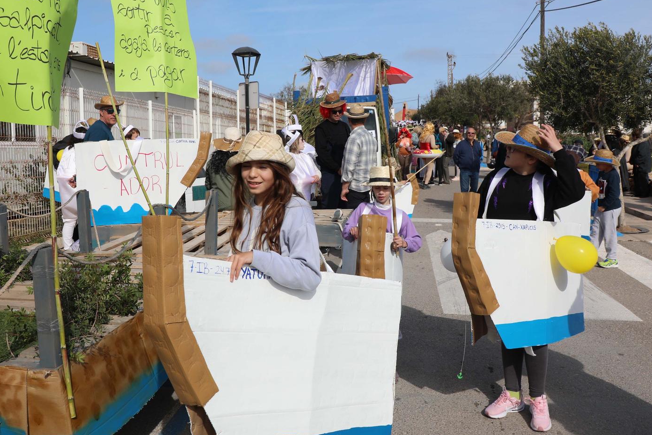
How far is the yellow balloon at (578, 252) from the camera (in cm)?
355.7
